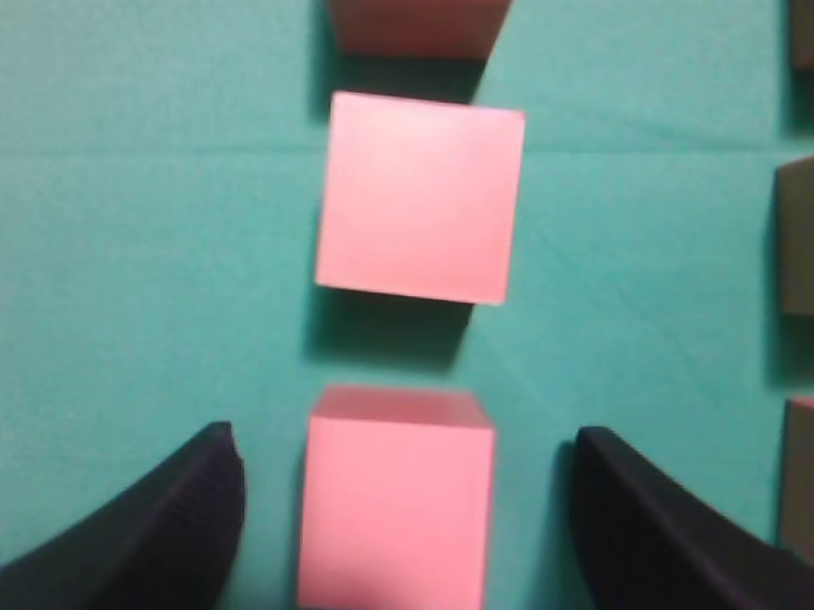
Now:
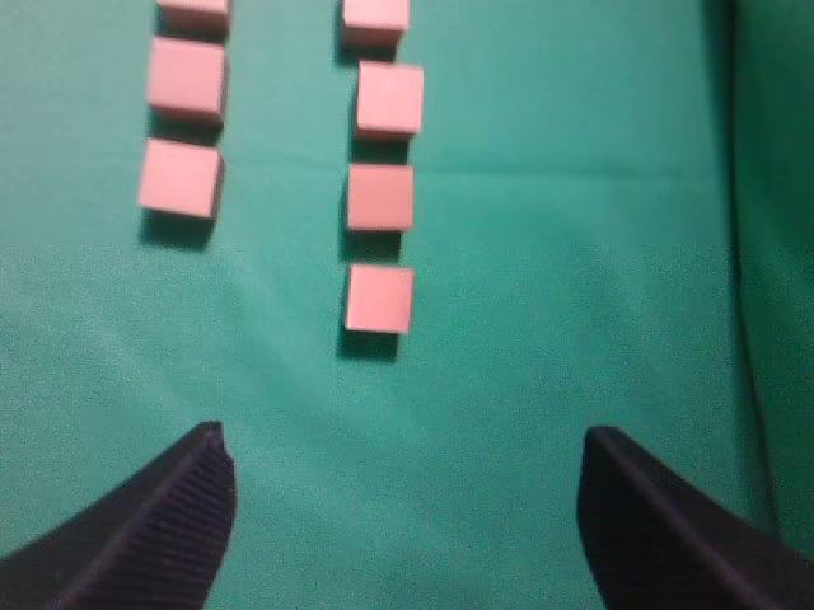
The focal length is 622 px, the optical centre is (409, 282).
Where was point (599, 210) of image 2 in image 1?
out of view
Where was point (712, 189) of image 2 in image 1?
out of view
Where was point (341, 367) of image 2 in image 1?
out of view
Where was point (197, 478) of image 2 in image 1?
on the gripper
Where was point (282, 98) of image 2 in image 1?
[644, 69]
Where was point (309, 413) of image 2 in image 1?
out of view
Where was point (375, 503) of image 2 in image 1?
out of view
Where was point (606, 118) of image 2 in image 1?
out of view
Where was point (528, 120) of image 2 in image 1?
out of view
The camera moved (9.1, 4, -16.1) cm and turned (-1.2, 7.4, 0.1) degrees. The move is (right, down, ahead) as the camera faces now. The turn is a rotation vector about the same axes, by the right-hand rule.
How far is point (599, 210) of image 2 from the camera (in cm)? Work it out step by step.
Same point in image 1: out of view, so can't triangulate
Depth ~ 32.1 cm
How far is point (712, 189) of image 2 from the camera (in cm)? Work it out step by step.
Same point in image 1: out of view, so can't triangulate
Depth ~ 32.9 cm
